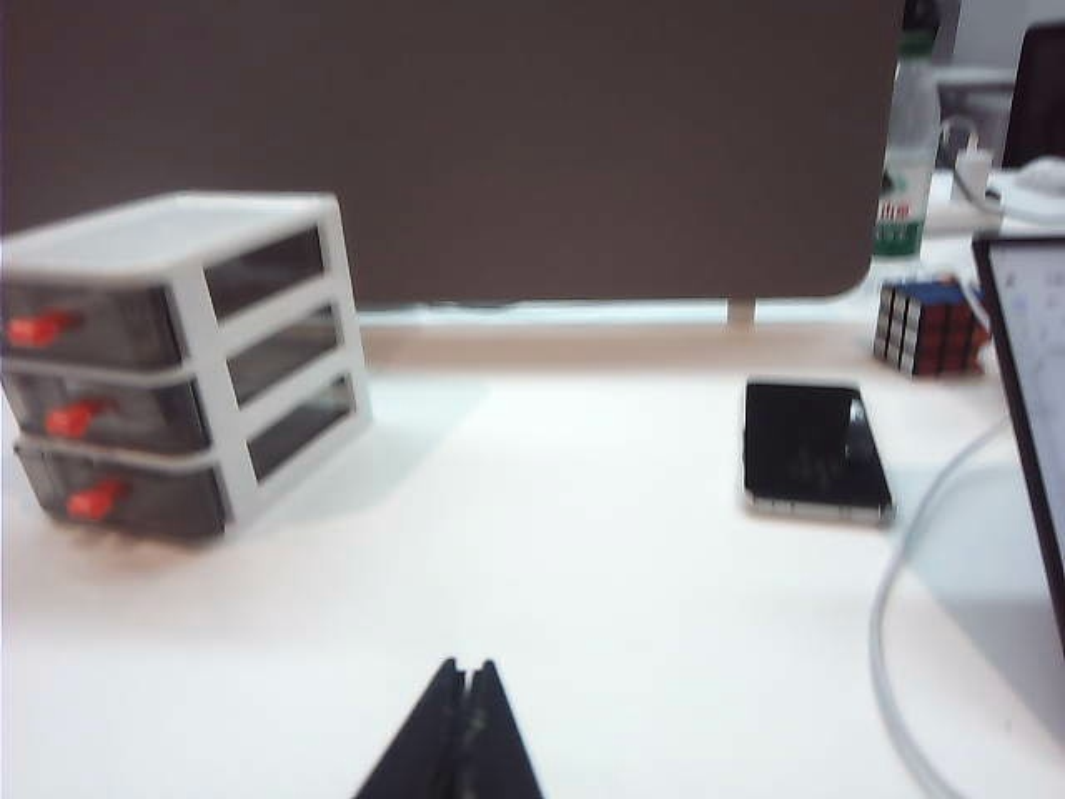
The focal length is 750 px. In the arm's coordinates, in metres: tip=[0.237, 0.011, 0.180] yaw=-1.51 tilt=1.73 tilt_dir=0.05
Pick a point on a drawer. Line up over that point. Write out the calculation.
Drawer: at (57, 406)
Going straight down, the gripper lands: below the picture
Gap right in the picture ≈ -0.254 m
Gap up in the picture ≈ 0.288 m
Picture right, in the arm's axes = (cos(yaw), sin(yaw)) = (cos(-1.51), sin(-1.51)) = (0.061, -0.998)
Picture up, in the arm's axes = (-sin(yaw), cos(yaw)) = (0.998, 0.061)
Move = gap right * picture right + gap up * picture up = -0.254 * (0.061, -0.998) + 0.288 * (0.998, 0.061) = (0.272, 0.271) m
New position = tip + move = (0.237, 0.011) + (0.272, 0.271) = (0.509, 0.282) m
Distance to move = sqrt(0.272^2 + 0.271^2) = 0.384 m
Lined up to begin with (within 0.02 m)? 0.384 >= 0.02, so no
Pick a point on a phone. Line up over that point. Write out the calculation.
Phone: at (811, 458)
Going straight down, the gripper lands: below the picture
Gap right in the picture ≈ 0.156 m
Gap up in the picture ≈ 0.324 m
Picture right, in the arm's axes = (cos(yaw), sin(yaw)) = (cos(-1.51), sin(-1.51)) = (0.061, -0.998)
Picture up, in the arm's axes = (-sin(yaw), cos(yaw)) = (0.998, 0.061)
Move = gap right * picture right + gap up * picture up = 0.156 * (0.061, -0.998) + 0.324 * (0.998, 0.061) = (0.333, -0.136) m
New position = tip + move = (0.237, 0.011) + (0.333, -0.136) = (0.570, -0.125) m
Distance to move = sqrt(0.333^2 + (-0.136)^2) = 0.360 m
Lined up to begin with (within 0.02 m)? 0.360 >= 0.02, so no
